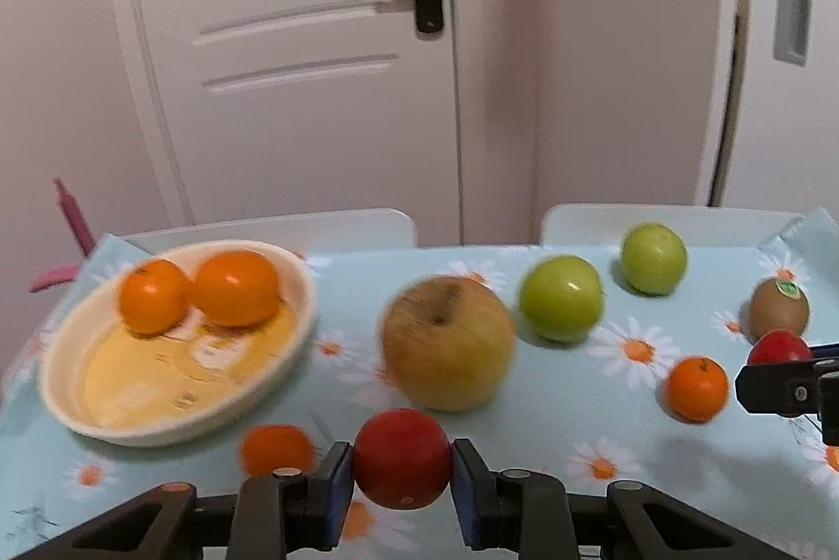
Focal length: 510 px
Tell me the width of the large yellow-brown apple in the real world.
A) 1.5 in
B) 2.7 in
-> B
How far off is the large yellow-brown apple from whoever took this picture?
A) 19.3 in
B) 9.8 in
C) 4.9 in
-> B
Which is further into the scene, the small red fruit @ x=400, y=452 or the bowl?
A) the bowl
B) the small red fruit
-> A
